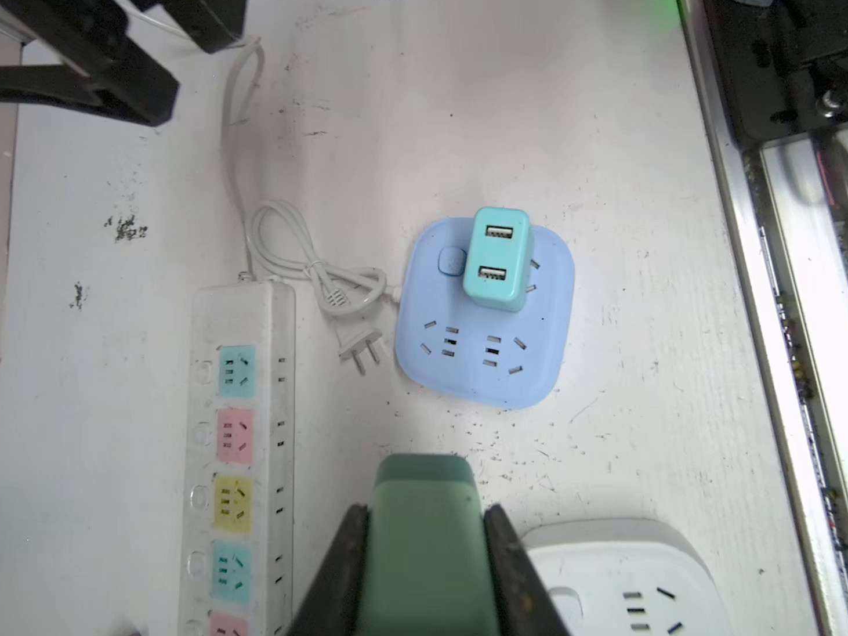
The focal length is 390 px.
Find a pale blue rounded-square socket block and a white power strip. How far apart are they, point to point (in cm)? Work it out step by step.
Pale blue rounded-square socket block: at (448, 332), depth ≈ 22.8 cm
White power strip: at (235, 564), depth ≈ 26.5 cm
Difference in the image plane ≈ 20.7 cm
Depth difference = 26.5 - 22.8 = 3.7 cm
Straight-line distance = sqrt(difference in the image plane^2 + depth difference^2) = sqrt(20.7^2 + 3.7^2) = 21.0 cm
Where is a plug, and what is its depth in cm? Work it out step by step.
Position in the image: (498, 262)
Opposite edges: (467, 254), (530, 263)
Span in pixels = sqrt((530 - 467)^2 + (263 - 254)^2) = 64 px
Actual span ≈ 2.8 cm
Depth = focal length * actual span / span in pixels = 390 * 2.8 / 64 = 17.1 cm
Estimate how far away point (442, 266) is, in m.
0.231
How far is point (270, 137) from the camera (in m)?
0.337
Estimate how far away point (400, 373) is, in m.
0.269
